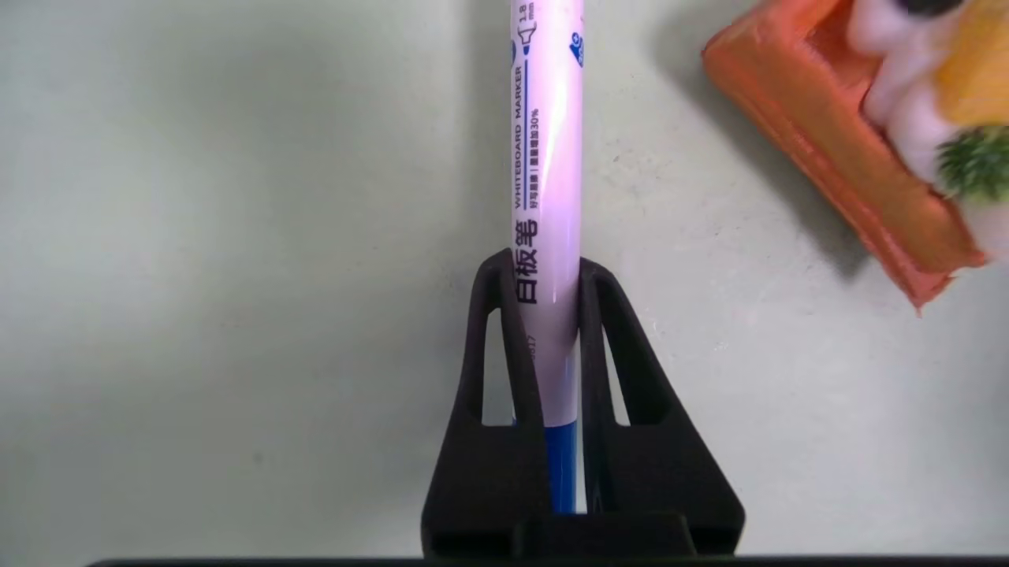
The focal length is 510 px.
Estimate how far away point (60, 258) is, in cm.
14.7
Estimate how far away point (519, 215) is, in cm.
11.3
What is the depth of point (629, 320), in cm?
10.2
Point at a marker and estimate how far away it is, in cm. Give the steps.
Pixel: (548, 26)
Edge pixels: (513, 256), (580, 256)
Apparent span = 580 − 513 = 67 px
Real span ≈ 1.5 cm
Distance from the camera = focal length × real span / apparent span = 510 × 1.5 / 67 = 11.4 cm
